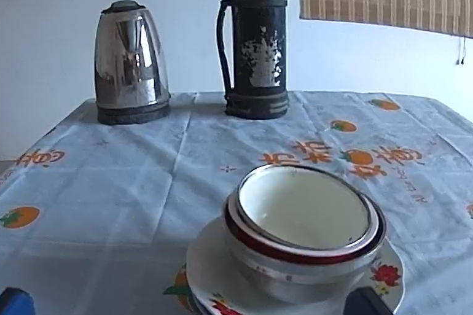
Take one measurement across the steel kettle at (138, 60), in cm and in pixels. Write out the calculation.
True size ≈ 14.3 cm
Edges: (94, 64), (163, 59)
Size in pixels = √((163 − 94)² + (64 − 59)²) = 69 px
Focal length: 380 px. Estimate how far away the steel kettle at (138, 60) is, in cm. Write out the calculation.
Depth = focal length × true size / size in pixels = 380 × 14.3 / 69 = 78.8 cm
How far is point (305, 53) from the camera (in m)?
1.872
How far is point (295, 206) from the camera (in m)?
0.307
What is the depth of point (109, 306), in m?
0.311
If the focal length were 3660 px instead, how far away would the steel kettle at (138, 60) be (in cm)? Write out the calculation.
Depth = focal length × true size / size in pixels = 3660 × 14.3 / 69 = 758.5 cm
